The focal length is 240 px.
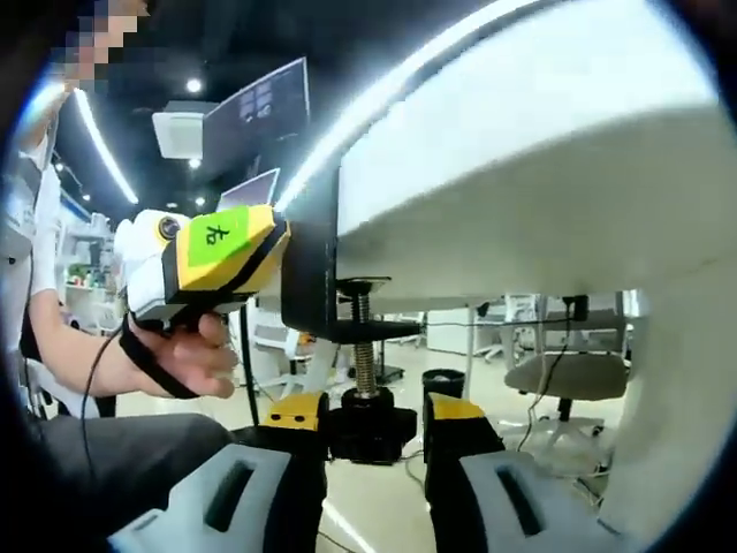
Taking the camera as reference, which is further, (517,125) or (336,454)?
(336,454)

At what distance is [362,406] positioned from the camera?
0.084 m

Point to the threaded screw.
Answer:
(364, 346)

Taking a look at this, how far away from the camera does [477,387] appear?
1.400 metres

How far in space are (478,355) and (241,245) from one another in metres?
2.246

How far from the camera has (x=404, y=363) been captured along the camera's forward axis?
2038 mm

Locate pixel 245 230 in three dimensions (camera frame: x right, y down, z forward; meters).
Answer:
(-0.047, -0.016, 0.077)

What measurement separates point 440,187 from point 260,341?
1.434 meters

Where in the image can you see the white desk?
[530,173]

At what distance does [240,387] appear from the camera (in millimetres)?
1488

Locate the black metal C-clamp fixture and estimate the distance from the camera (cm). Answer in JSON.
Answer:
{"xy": [311, 258], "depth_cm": 7.0}

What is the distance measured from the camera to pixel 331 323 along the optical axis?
0.201 ft

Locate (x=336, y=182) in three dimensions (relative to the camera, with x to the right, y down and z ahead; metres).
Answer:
(-0.012, -0.027, 0.064)

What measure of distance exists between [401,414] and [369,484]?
2.935 ft

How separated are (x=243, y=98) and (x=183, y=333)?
1025 mm

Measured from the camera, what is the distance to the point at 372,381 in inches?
3.53

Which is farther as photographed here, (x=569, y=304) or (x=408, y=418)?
(x=569, y=304)

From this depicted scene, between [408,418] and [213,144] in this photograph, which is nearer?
[408,418]

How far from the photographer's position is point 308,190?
0.078 m

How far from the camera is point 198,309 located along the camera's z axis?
4.23 inches

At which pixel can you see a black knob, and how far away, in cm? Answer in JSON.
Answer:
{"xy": [366, 430], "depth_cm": 7.8}
